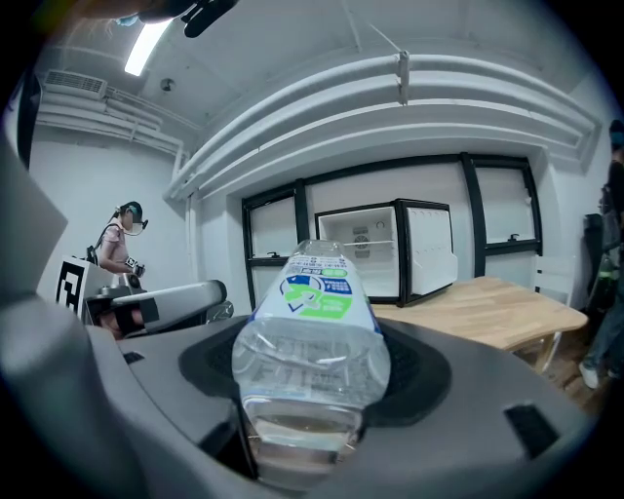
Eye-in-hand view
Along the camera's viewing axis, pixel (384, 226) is 80.2 centimetres out.
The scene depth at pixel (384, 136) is 92.0 centimetres.
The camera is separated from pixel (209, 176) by 144.0 centimetres.
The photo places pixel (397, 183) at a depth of 118.6 centimetres.
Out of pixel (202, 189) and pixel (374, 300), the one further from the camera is pixel (202, 189).
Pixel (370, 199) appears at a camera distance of 129.4 centimetres.
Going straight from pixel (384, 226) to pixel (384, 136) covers 75.7 centimetres.
